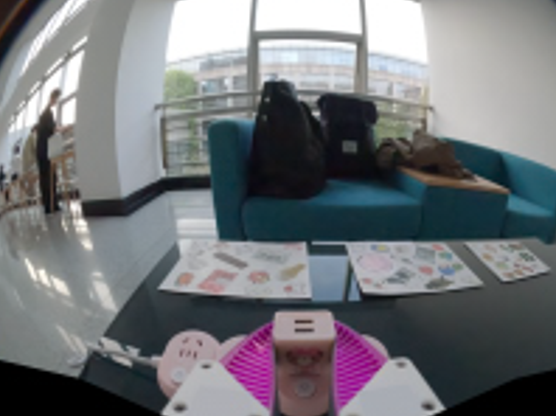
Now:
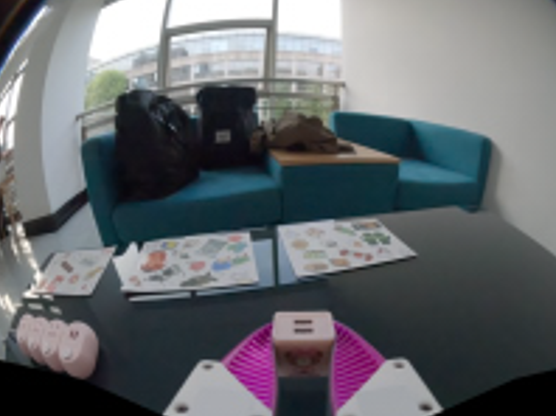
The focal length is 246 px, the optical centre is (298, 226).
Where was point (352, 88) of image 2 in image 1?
[440, 113]
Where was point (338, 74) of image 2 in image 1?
[426, 97]
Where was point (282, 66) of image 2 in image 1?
[370, 83]
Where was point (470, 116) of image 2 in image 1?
[549, 153]
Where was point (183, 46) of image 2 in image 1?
[271, 53]
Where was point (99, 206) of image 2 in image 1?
[225, 197]
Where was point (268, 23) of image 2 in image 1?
[357, 39]
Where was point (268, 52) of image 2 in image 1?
[358, 68]
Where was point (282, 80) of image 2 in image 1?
[379, 98]
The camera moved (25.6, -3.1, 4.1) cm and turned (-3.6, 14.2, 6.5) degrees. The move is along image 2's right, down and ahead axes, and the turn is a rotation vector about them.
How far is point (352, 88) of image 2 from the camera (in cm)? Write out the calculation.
In image 1: (440, 113)
Lens distortion: too large to triangulate
Depth by eye: about 225.6 cm
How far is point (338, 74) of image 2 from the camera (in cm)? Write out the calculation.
In image 1: (426, 97)
Lens distortion: too large to triangulate
Depth by eye: about 246.0 cm
